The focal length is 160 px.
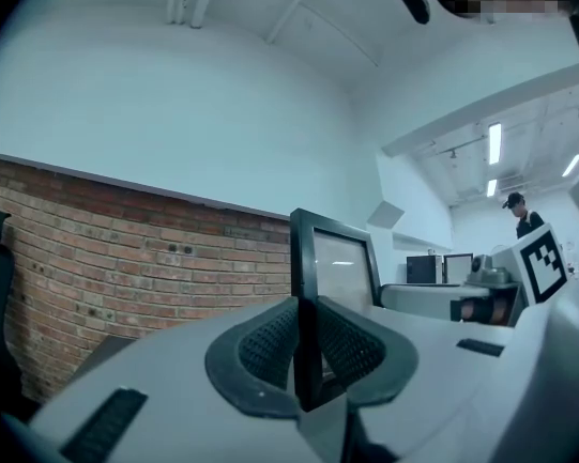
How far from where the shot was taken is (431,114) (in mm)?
731

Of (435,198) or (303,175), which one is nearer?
(303,175)

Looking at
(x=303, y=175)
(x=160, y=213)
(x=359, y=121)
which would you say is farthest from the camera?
(x=359, y=121)

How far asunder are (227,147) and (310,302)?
83.1 centimetres

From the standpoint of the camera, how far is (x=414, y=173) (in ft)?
7.169

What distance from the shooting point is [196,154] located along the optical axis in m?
0.645

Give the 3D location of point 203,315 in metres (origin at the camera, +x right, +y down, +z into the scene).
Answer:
(-0.417, 0.409, 0.702)

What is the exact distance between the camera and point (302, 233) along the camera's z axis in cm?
12.6

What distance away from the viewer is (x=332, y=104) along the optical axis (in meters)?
1.232

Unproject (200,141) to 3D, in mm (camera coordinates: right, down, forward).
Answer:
(-426, -414, 656)

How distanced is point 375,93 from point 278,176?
4.685 ft

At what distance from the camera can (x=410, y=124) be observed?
2.912ft

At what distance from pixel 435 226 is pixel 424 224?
74.0 cm

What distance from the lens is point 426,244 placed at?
2051mm

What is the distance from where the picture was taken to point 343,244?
0.453 feet

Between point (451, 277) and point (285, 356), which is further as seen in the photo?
point (451, 277)

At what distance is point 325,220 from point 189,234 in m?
0.783

